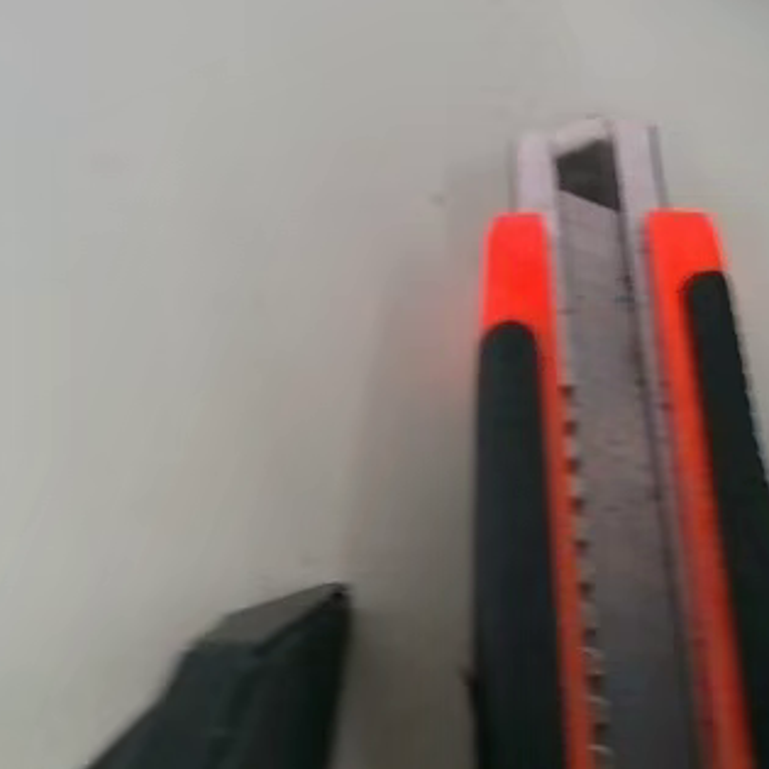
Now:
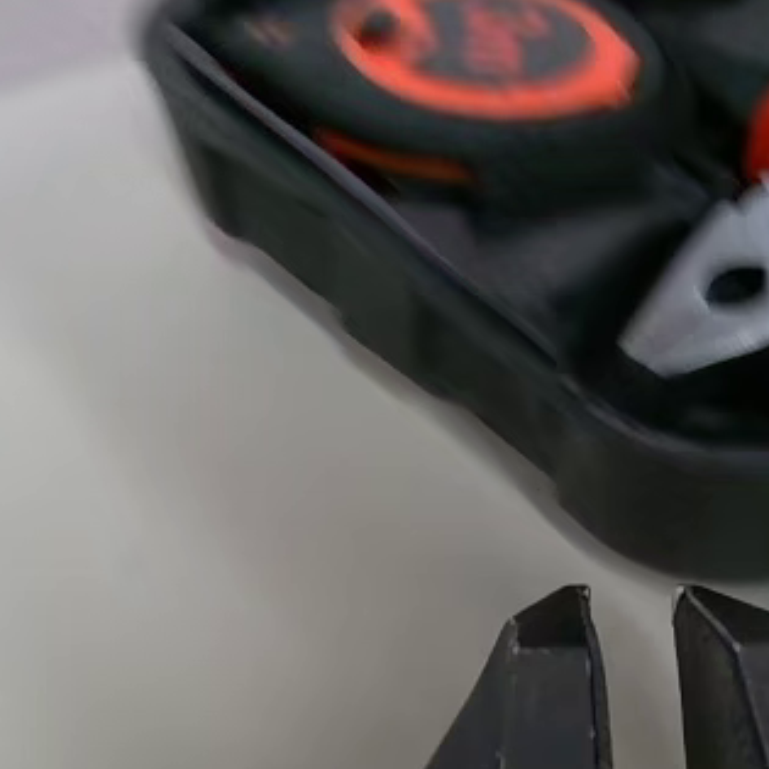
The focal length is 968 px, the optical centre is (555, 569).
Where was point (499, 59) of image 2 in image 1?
out of view
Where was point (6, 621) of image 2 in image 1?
out of view
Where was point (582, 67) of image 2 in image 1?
out of view
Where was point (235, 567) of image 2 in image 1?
out of view
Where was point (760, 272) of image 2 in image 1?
out of view
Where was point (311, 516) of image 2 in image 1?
out of view
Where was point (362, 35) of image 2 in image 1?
out of view
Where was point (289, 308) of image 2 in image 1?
out of view
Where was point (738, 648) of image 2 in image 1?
on the gripper
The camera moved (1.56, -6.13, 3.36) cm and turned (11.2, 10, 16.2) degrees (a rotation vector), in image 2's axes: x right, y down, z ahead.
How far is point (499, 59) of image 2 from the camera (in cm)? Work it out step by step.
In image 1: out of view, so can't triangulate
Depth by eye ≈ 14.0 cm
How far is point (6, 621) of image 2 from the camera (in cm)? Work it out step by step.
In image 1: out of view, so can't triangulate
Depth by eye ≈ 11.3 cm
